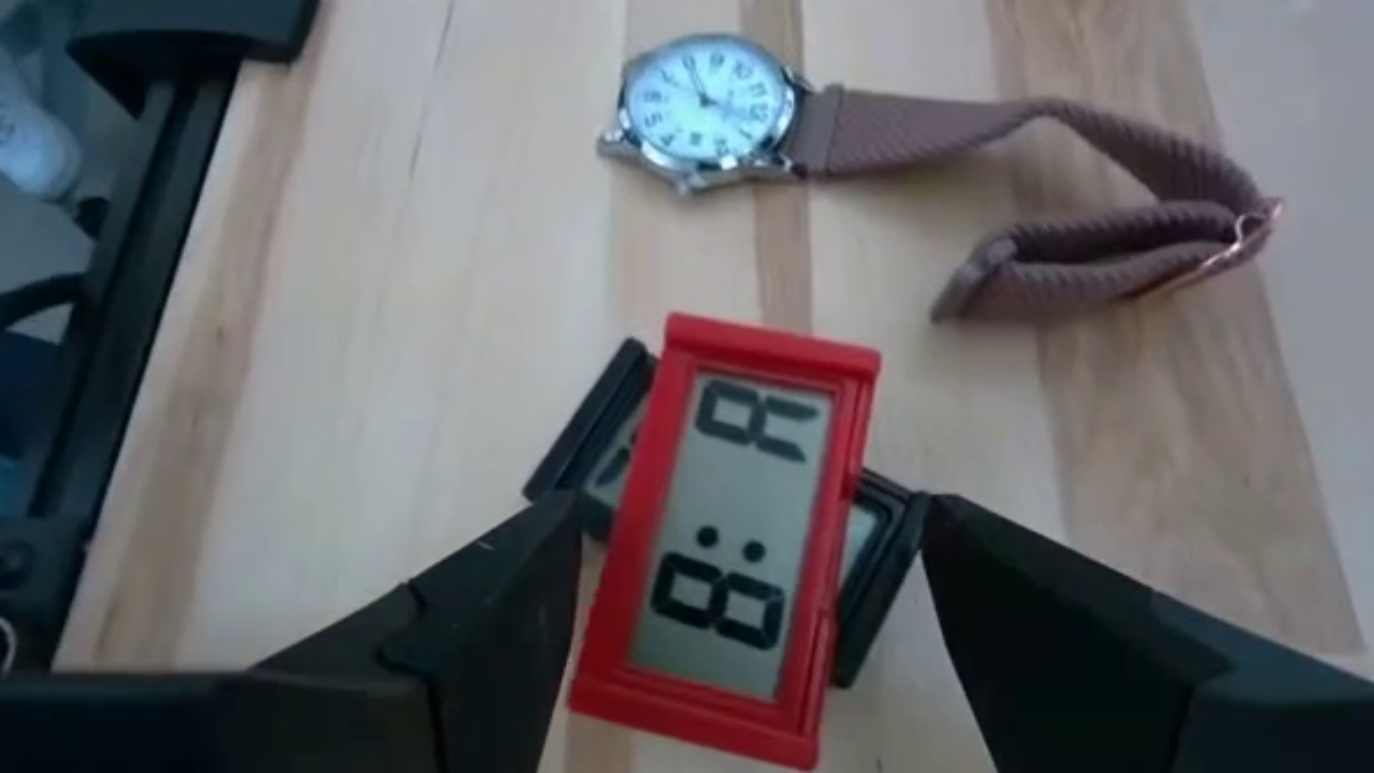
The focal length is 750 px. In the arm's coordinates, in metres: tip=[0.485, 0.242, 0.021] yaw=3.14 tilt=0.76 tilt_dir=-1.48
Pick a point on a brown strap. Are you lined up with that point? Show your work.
Brown strap: at (1168, 161)
Going straight down, the gripper lands at: (753, 528)
Gap right in the picture ~ 0.079 m
Gap up in the picture ~ 0.068 m
Picture right, in the arm's axes = (cos(yaw), sin(yaw)) = (cos(3.14), sin(3.14)) = (-1.000, 0.002)
Picture up, in the arm's axes = (-sin(yaw), cos(yaw)) = (-0.002, -1.000)
Move = gap right * picture right + gap up * picture up = 0.079 * (-1.000, 0.002) + 0.068 * (-0.002, -1.000) = (-0.079, -0.068) m
New position = tip + move = (0.485, 0.242) + (-0.079, -0.068) = (0.406, 0.174) m
Distance to move = sqrt((-0.079)**2 + (-0.068)**2) = 0.104 m
Lined up (within 0.02 m)? 0.104 >= 0.02, so no
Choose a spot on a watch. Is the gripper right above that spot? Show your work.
Watch: at (706, 103)
Going straight down, the gripper lands at: (753, 528)
Gap right in the picture ~ -0.007 m
Gap up in the picture ~ 0.099 m
Picture right, in the arm's axes = (cos(yaw), sin(yaw)) = (cos(3.14), sin(3.14)) = (-1.000, 0.002)
Picture up, in the arm's axes = (-sin(yaw), cos(yaw)) = (-0.002, -1.000)
Move = gap right * picture right + gap up * picture up = -0.007 * (-1.000, 0.002) + 0.099 * (-0.002, -1.000) = (0.007, -0.099) m
New position = tip + move = (0.485, 0.242) + (0.007, -0.099) = (0.492, 0.143) m
Distance to move = sqrt(0.007**2 + (-0.099)**2) = 0.099 m
Lined up (within 0.02 m)? 0.099 >= 0.02, so no
